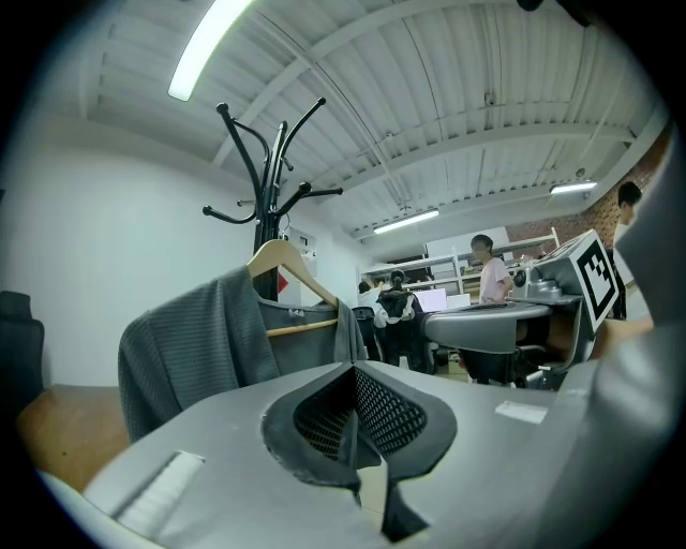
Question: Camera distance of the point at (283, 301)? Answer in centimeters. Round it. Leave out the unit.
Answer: 123

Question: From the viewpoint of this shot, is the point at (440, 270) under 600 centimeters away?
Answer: Yes

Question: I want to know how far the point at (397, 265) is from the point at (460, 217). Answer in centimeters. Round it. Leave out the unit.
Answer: 162

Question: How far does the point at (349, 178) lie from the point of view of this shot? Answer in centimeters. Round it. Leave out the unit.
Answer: 194

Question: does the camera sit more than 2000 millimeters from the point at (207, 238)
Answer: No

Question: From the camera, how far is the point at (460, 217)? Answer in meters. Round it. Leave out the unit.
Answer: 2.66

